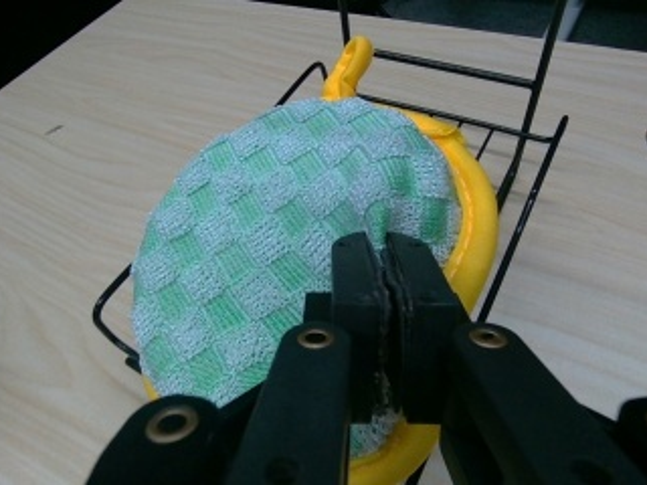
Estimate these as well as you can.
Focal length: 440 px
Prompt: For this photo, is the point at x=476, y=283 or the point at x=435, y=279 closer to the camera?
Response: The point at x=435, y=279

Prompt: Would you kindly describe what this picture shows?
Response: A black gripper reaches over a round, green and pale grey checked fabric pad with a yellow edge and loop, which rests on a black wire rack on a light wood-grain table.

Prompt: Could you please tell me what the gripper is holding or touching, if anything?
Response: Apparently the round green-checked pad

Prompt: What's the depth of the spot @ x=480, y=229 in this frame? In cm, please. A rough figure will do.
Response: Approximately 13 centimeters

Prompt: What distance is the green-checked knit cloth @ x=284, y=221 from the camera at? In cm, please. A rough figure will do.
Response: Approximately 12 centimeters

